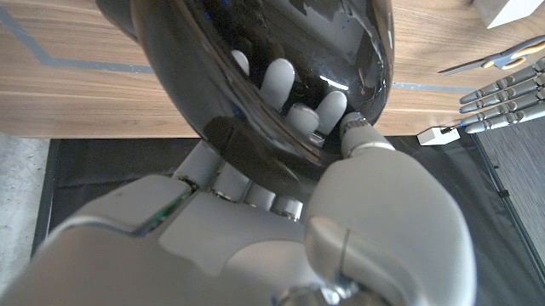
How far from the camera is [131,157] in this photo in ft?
1.778

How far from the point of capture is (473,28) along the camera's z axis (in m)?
0.360

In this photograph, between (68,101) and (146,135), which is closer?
(68,101)

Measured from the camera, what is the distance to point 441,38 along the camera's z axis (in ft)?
1.214

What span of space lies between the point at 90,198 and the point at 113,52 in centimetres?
39.2

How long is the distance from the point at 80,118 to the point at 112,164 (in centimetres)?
13.9

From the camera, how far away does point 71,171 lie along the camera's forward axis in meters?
0.501

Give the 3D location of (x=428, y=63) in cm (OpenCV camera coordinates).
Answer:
(34.8, -20.3, 43.0)

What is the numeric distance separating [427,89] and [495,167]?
0.703 metres

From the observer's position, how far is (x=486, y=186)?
0.837 m

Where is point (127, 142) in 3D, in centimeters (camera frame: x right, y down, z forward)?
(-43.0, -4.6, 54.7)

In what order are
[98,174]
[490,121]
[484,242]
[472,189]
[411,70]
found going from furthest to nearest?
[472,189]
[484,242]
[98,174]
[411,70]
[490,121]

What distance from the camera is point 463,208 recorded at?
0.765 meters

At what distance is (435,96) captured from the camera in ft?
1.853

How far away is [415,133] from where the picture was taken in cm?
81.2

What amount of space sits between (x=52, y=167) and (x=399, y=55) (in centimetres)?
87.7

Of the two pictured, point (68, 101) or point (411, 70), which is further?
point (411, 70)

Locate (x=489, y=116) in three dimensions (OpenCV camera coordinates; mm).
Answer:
(390, -72, 345)

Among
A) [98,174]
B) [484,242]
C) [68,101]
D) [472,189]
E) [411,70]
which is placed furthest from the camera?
[472,189]

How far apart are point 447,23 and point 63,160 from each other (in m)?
0.920

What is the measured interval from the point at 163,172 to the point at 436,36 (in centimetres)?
70.9

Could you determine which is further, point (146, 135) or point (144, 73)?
point (146, 135)

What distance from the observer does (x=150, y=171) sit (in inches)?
21.39
